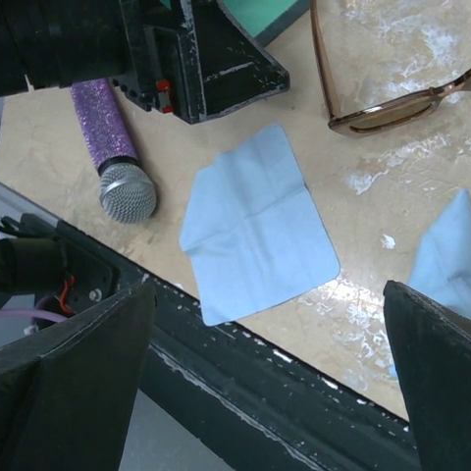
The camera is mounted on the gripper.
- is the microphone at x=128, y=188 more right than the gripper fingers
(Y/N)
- N.
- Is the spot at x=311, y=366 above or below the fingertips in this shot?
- Below.
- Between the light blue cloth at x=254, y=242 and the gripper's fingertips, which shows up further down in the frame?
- The gripper's fingertips.
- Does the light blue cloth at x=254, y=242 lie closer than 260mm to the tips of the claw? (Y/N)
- Y.
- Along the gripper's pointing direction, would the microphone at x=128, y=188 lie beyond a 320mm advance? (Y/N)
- N.
